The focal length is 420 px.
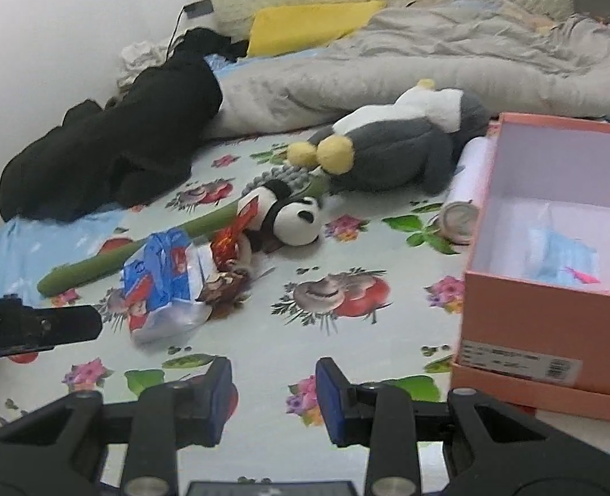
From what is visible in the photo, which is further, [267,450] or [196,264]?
[196,264]

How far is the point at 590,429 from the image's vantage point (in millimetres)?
245

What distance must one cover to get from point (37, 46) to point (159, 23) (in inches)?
35.11

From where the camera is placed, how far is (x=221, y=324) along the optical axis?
43.2 centimetres

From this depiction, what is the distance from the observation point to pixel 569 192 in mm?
477

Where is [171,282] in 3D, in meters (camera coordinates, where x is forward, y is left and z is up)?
(0.424, 0.139, -0.036)

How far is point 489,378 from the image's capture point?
0.282 m

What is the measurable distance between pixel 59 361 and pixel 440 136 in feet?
1.868

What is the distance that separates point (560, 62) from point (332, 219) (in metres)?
0.756

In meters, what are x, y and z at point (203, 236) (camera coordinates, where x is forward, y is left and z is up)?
(0.580, 0.143, 0.017)

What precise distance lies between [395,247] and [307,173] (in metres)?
0.169

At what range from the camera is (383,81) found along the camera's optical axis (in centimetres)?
76.4

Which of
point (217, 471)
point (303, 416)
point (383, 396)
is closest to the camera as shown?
point (383, 396)

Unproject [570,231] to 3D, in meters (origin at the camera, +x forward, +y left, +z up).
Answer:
(0.435, -0.322, 0.023)

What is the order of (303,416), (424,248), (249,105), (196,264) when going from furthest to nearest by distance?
(249,105) → (196,264) → (424,248) → (303,416)

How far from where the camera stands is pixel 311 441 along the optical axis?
0.299 metres

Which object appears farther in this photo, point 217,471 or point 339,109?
point 339,109

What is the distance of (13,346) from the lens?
13.6cm

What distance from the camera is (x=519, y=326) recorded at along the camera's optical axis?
24.6 cm

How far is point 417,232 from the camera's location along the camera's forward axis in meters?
0.502

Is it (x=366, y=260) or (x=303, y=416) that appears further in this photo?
(x=366, y=260)

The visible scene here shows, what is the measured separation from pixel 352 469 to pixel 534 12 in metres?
2.093

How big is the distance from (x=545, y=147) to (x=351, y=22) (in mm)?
1477
